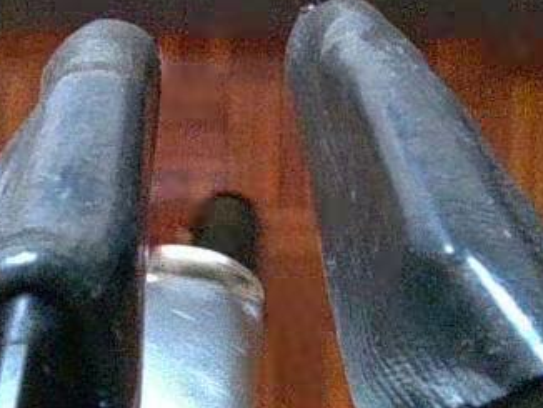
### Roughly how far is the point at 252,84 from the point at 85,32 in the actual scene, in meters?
It's about 0.593 m.

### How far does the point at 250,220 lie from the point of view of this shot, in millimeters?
The point at 250,220 sits about 660 mm away.

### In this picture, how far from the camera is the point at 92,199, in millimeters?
It's roughly 59 mm from the lens.

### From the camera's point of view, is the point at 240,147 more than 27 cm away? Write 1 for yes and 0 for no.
1

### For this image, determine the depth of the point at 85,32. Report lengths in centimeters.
Depth: 7.8 cm.

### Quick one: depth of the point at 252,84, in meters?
About 0.662 m from the camera.

